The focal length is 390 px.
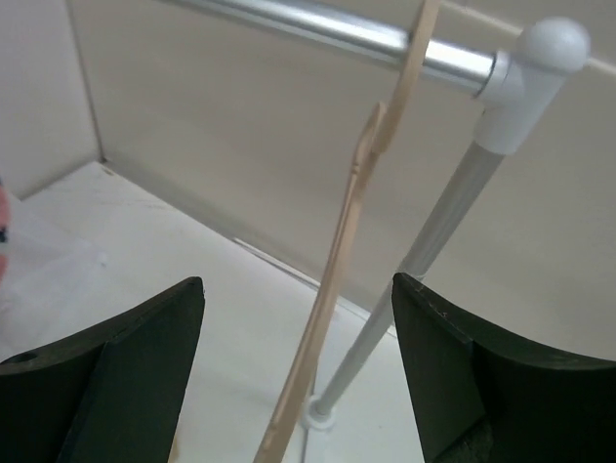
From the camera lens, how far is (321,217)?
0.702 meters

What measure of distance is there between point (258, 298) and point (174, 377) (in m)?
0.647

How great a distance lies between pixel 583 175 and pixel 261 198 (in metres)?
0.512

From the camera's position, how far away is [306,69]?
0.528 m

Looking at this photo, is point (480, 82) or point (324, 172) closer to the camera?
point (480, 82)

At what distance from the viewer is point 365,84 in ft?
1.643

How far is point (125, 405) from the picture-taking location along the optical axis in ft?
0.284

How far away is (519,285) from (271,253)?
481mm

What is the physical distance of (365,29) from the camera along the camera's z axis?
18.0 centimetres

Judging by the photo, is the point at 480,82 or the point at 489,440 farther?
the point at 480,82

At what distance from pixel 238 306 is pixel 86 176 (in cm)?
47.3

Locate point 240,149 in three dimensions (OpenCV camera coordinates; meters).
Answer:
(-0.120, -0.145, 0.689)

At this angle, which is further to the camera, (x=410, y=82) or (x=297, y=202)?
(x=297, y=202)

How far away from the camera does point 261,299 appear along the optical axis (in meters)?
0.754

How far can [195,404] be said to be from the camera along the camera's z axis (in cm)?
60.8

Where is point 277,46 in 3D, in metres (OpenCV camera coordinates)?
(-0.041, -0.253, 0.526)

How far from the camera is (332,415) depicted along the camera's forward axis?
23.87 inches
